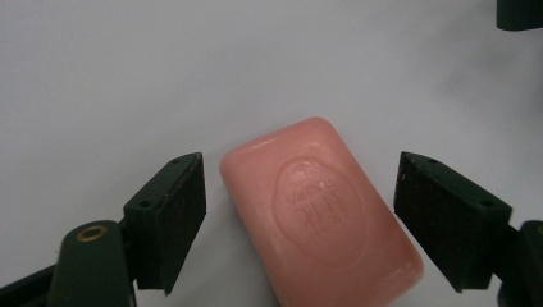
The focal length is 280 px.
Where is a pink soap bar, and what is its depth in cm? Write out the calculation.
Location: (340, 257)
Edges: (257, 251), (378, 195)
Apparent size = √((378 − 257)² + (251 − 195)²) = 133 px
True size ≈ 5.1 cm
Distance = focal length × true size / apparent size = 280 × 5.1 / 133 = 10.7 cm
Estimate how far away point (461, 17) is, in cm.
19.4
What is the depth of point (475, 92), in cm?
16.6
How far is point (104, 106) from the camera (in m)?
0.147
